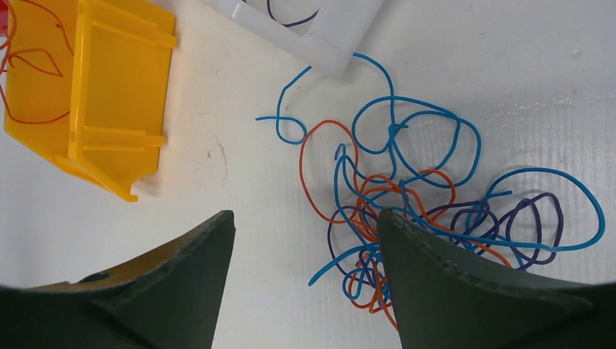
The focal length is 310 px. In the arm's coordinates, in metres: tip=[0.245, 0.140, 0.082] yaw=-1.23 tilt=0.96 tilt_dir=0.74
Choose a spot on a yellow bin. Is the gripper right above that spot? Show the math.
Yellow bin: pixel (103, 142)
Going straight down, the gripper lands at: (355, 202)
Error right in the picture ≈ -0.183 m
Error up in the picture ≈ 0.044 m
Picture right, in the arm's axes = (cos(yaw), sin(yaw)) = (cos(-1.23), sin(-1.23)) = (0.334, -0.942)
Picture up, in the arm's axes = (-sin(yaw), cos(yaw)) = (0.942, 0.334)
Move = error right × picture right + error up × picture up = -0.183 × (0.334, -0.942) + 0.044 × (0.942, 0.334) = (-0.020, 0.187) m
Target = tip + move = (0.245, 0.140) + (-0.020, 0.187) = (0.225, 0.327) m
Distance to move = √((-0.020)² + 0.187²) = 0.188 m
Lined up (within 0.02 m)? 0.188 ≥ 0.02, so no
